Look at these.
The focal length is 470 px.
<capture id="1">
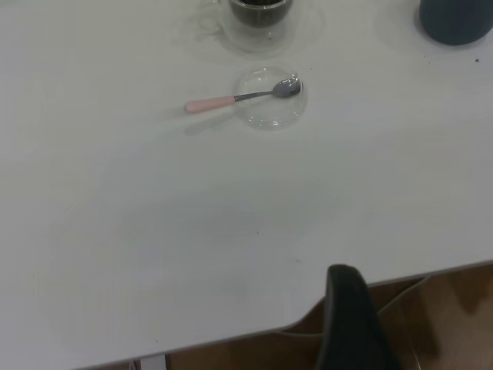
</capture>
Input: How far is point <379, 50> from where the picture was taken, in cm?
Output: ~57.6 cm
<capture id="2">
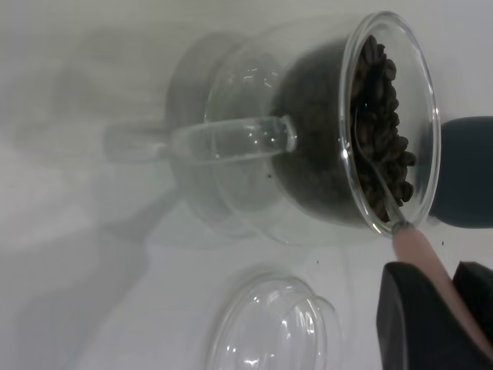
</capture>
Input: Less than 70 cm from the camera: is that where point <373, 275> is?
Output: yes
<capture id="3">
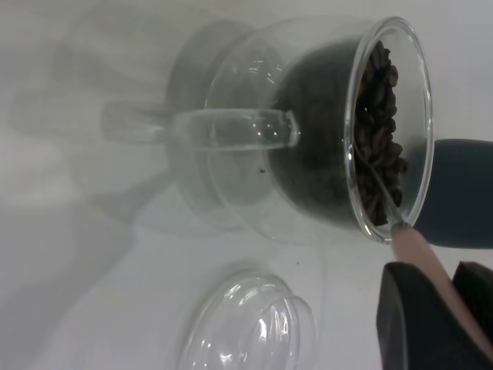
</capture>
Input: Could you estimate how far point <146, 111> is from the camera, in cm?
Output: ~19.4 cm
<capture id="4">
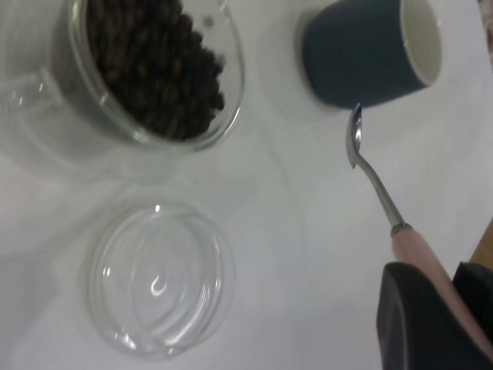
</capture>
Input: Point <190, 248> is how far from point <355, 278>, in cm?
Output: ~19.6 cm
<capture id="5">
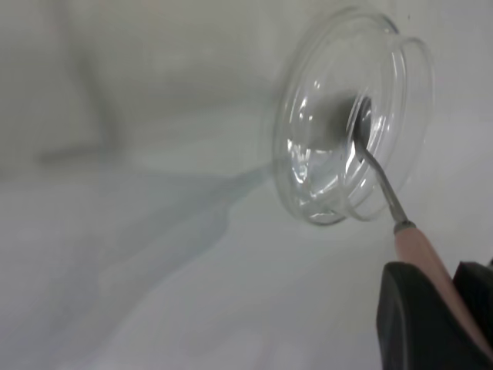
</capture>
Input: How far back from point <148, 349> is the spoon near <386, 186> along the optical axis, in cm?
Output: ~10.3 cm
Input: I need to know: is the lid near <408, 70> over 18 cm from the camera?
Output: yes
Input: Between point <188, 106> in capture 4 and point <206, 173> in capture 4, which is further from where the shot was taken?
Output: point <206, 173> in capture 4
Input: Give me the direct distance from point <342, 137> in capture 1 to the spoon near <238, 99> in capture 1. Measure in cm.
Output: ~12.6 cm
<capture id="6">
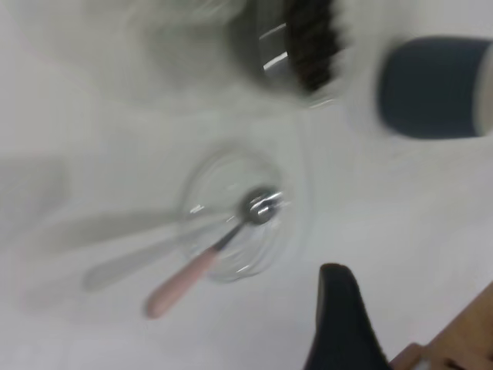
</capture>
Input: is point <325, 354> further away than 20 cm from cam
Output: no
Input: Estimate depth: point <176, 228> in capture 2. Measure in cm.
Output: ~20.7 cm
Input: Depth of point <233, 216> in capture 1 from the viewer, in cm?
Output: ~49.1 cm
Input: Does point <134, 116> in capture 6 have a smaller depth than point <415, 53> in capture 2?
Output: no
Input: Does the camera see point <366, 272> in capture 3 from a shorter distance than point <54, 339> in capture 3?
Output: no
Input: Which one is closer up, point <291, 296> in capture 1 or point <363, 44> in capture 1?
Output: point <291, 296> in capture 1
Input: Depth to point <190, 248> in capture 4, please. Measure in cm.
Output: ~29.0 cm
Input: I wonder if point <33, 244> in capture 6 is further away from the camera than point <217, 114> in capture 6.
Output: no
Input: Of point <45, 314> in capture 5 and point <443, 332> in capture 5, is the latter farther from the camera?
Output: no
